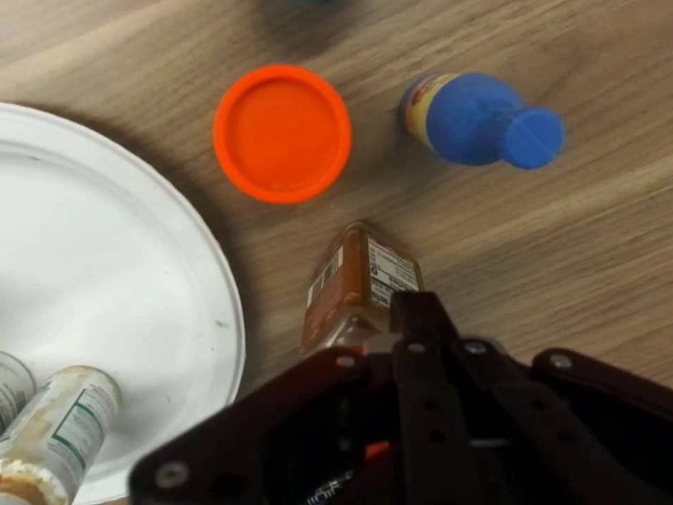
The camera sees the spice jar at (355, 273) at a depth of 193mm.
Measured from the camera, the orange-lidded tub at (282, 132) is 194mm away.
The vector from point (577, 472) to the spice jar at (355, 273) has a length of 121mm.
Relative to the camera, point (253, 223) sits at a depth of 257mm.
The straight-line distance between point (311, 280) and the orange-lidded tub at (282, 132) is 96mm.
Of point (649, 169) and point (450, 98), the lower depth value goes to point (450, 98).
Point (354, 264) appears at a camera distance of 201mm.
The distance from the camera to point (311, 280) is 268mm.
